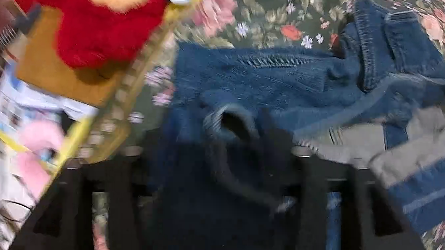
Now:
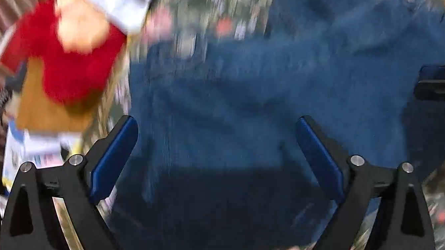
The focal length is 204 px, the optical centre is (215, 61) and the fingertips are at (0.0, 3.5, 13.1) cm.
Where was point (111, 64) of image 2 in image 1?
[147, 34]
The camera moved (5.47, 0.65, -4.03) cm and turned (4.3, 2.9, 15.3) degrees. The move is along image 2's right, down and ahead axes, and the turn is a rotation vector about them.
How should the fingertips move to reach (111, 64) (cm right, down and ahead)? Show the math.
Match in image 1: (147, 34)
Lens distortion: too large to triangulate
Depth by eye ≈ 30.0 cm
Right of the camera ≈ -16.9 cm
Down from the camera ≈ 0.4 cm
From the fingertips = (right, down, depth) - fingertips = (-16.9, 0.4, 30.0) - (0.0, 3.5, 13.1) = (-16.9, -3.1, 16.9) cm
Would closing now pinch that exact spot? no
